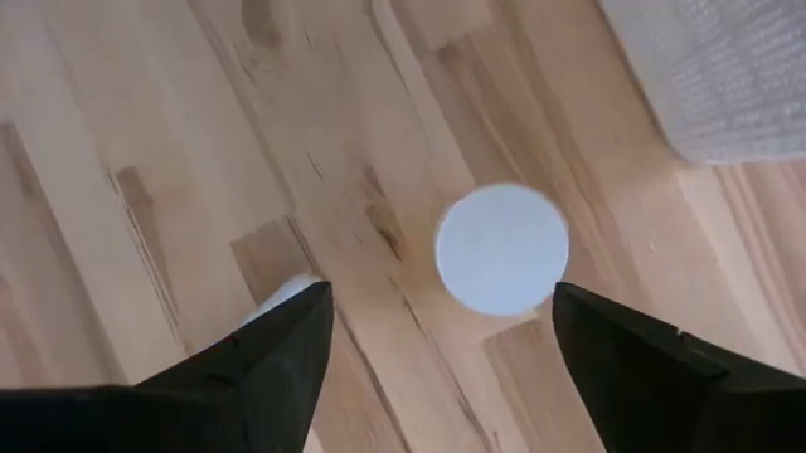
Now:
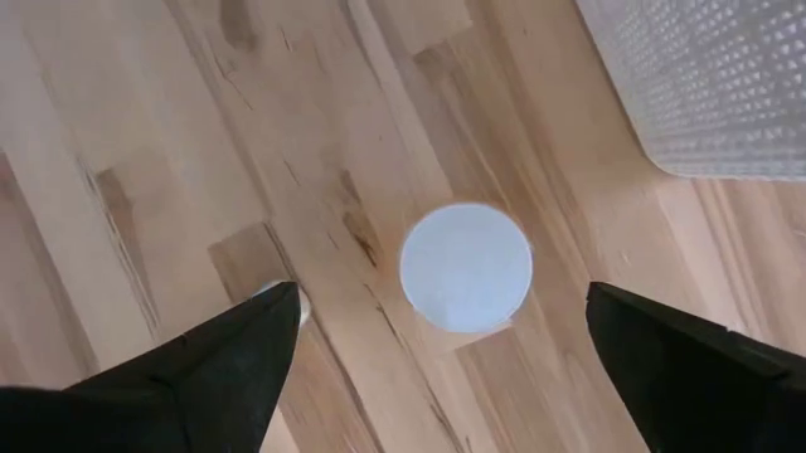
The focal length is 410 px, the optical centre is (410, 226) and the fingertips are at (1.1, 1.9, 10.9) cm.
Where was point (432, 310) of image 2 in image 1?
[468, 296]
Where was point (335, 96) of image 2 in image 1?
[358, 92]
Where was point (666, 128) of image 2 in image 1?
[692, 113]
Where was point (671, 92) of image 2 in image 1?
[699, 75]
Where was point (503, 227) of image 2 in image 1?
[540, 207]
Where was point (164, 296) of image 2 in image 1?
[184, 293]
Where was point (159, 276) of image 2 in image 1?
[179, 273]
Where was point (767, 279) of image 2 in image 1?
[793, 266]
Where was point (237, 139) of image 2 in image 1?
[260, 135]
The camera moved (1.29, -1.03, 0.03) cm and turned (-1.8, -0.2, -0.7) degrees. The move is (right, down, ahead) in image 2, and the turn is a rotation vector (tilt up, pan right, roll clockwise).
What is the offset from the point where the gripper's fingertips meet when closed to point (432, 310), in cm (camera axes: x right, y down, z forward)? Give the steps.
Same point in image 1: (468, 296)
Lens distortion: small
Corrected for the turn = (468, 296) rotated by (1.8, 0.2, 0.7) degrees = (468, 284)
Disparity in x = 468 - 432 = 36 px
Pixels from centre = 468 - 410 = 58 px
Depth = (focal length * move right - pixels from centre * move ahead) / disparity = (410 * 1.29 - 58 * 0.03) / 36 = (528.9 - 1.74) / 36 = 527.16 / 36 = 14.6 cm
Right of the camera = (x - centre x) * depth / focal length = (432 - 410) * 14.6 / 410 = 0.8 cm
Down from the camera = (y - centre y) * depth / focal length = (310 - 226) * 14.6 / 410 = 3.0 cm
Offset = (right, down, depth) - fingertips = (0.8, 3.0, 14.6) - (1.1, 1.9, 10.9) = (-0.3, 1.1, 3.7) cm
Between the fingers? no
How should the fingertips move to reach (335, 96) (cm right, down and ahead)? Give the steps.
Same point in image 1: (358, 92)
Lens distortion: small
Corrected for the turn = (358, 92) rotated by (1.8, 0.2, 0.7) degrees = (361, 77)
Disparity in x = 361 - 335 = 26 px
Pixels from centre = 361 - 410 = -49 px
Depth = (focal length * move right - pixels from centre * move ahead) / disparity = (410 * 1.29 - (-49) * 0.03) / 26 = (528.9 - (-1.47)) / 26 = 530.37 / 26 = 20.4 cm
Right of the camera = (x - centre x) * depth / focal length = (335 - 410) * 20.4 / 410 = -3.7 cm
Down from the camera = (y - centre y) * depth / focal length = (96 - 226) * 20.4 / 410 = -6.5 cm
Offset = (right, down, depth) - fingertips = (-3.7, -6.5, 20.4) - (1.1, 1.9, 10.9) = (-4.8, -8.4, 9.5) cm
Between the fingers? no
